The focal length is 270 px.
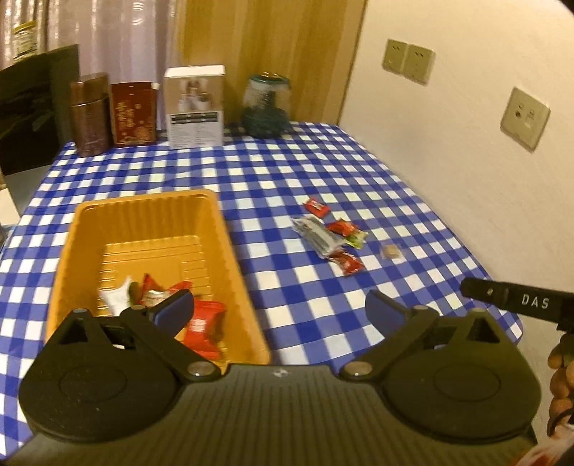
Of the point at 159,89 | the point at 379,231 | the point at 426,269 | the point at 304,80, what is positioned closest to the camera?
the point at 426,269

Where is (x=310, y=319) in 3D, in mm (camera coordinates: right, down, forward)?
(38, 113, 311)

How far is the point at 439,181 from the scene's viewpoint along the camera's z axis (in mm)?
512

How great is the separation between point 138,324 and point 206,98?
0.564 metres

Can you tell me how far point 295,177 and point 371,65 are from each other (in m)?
0.435

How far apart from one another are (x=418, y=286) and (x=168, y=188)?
18.49 inches

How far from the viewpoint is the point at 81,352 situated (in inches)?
2.13

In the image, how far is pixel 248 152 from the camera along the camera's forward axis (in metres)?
0.610

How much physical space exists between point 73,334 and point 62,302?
0.212 metres

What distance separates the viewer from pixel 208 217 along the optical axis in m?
0.360

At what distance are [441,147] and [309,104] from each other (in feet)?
1.430

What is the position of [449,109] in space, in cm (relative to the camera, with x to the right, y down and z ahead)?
(36.0, -24.8, 44.3)

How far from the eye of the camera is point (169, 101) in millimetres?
513

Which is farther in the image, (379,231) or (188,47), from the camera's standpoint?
(188,47)

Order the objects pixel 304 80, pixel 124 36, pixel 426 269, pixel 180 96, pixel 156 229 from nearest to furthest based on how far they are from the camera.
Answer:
pixel 156 229, pixel 426 269, pixel 180 96, pixel 304 80, pixel 124 36

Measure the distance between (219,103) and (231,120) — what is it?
18.2 cm

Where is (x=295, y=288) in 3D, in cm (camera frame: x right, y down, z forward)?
(2.1, 8.0, 34.6)

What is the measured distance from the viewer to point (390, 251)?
15.95 inches

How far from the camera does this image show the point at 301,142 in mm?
693

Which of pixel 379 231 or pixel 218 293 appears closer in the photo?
pixel 218 293

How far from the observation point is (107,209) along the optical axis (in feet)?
1.071

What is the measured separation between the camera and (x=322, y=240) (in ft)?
1.289
